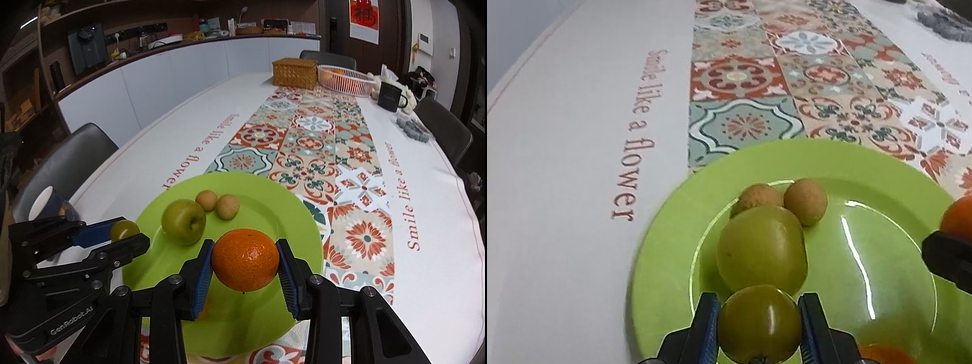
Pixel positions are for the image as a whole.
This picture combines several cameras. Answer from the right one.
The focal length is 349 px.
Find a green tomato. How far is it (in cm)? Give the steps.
Position in the image: (759, 322)
Edges: (728, 356), (791, 298)
Apparent size = √((791 - 728)² + (356 - 298)²) = 86 px
Physical size ≈ 2.7 cm
Distance from the camera = focal length · physical size / apparent size = 349 · 2.7 / 86 = 11.0 cm
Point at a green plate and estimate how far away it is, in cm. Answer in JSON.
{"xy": [904, 182], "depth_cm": 23.2}
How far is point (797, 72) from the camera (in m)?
0.36
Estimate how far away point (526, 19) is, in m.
1.05
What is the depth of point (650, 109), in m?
0.31
